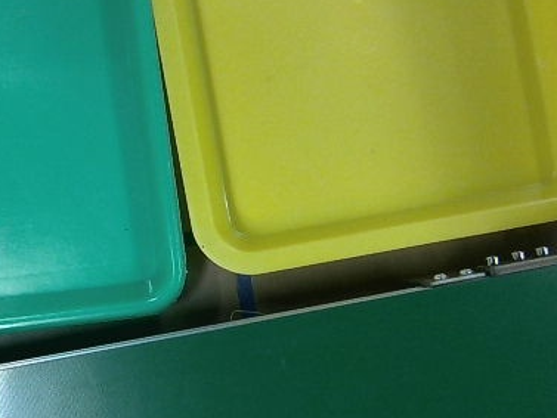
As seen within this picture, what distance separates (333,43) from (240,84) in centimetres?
6.7

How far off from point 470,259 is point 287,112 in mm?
154

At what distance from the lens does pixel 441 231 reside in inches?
16.85

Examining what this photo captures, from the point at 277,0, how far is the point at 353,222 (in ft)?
0.503

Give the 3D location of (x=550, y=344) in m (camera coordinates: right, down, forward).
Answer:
(0.150, 0.076, 0.386)

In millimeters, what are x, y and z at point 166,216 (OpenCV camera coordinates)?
(-69, 5, 418)

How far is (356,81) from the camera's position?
45.4 centimetres

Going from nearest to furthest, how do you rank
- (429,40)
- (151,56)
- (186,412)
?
(186,412)
(151,56)
(429,40)

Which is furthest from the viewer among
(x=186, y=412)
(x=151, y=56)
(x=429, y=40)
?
(x=429, y=40)

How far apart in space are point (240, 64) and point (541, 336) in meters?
0.246

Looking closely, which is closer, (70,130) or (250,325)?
(250,325)

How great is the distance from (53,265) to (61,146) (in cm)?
7.8

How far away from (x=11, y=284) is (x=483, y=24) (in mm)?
353

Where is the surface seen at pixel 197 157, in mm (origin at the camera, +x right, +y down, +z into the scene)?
(-50, -32, 420)

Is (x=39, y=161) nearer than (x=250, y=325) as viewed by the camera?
No

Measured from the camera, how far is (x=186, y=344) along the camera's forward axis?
378mm

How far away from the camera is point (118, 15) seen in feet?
1.465

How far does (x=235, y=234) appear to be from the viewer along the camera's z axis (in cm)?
43.6

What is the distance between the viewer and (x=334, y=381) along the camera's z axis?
1.248ft

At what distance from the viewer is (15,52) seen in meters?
0.444

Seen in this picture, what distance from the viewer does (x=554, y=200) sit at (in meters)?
0.430

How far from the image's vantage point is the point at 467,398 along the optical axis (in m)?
0.383
